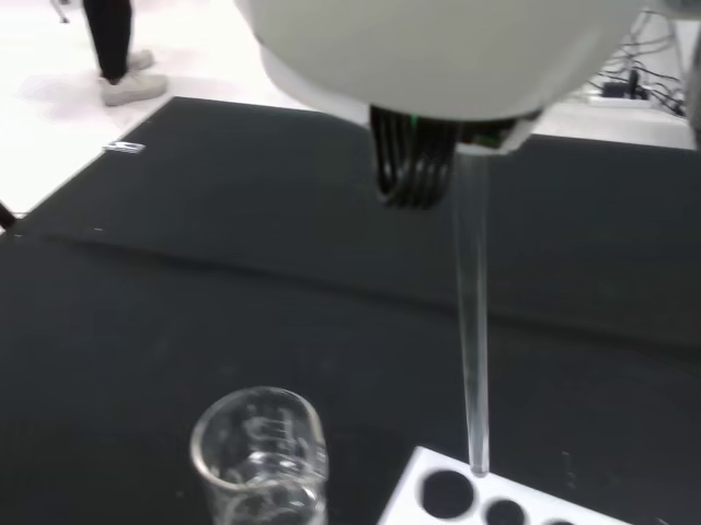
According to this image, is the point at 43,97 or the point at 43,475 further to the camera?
the point at 43,97

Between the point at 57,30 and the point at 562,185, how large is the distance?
3344mm

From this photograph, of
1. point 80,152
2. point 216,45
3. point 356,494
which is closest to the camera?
point 356,494

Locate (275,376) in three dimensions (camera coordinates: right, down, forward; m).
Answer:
(-0.061, 0.089, 0.525)

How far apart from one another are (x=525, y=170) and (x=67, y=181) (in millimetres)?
521

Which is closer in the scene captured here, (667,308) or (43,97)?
(667,308)

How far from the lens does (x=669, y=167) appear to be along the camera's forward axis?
0.744 m

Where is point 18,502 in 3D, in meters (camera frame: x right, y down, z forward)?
(-0.223, 0.159, 0.448)

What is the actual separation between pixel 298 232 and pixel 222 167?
0.165 metres

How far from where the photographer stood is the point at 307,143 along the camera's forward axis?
0.822m

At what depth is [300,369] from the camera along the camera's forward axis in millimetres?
530

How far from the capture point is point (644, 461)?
1.489ft

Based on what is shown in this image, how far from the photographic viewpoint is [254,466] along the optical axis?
42.0cm

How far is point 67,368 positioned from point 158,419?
3.99 inches

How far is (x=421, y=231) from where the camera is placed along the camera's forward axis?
66.9cm

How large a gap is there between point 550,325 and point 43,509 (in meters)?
0.400

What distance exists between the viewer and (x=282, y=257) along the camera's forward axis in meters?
0.644

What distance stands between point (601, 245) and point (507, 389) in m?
0.212

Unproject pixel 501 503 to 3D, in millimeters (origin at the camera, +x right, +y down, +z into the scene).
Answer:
(74, 121, 338)

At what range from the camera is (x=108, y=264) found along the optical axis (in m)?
0.648

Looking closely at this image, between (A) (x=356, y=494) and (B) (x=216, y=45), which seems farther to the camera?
(B) (x=216, y=45)

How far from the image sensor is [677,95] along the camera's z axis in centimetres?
275.6

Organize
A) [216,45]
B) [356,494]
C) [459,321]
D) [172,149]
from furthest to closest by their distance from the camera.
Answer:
[216,45] → [172,149] → [459,321] → [356,494]
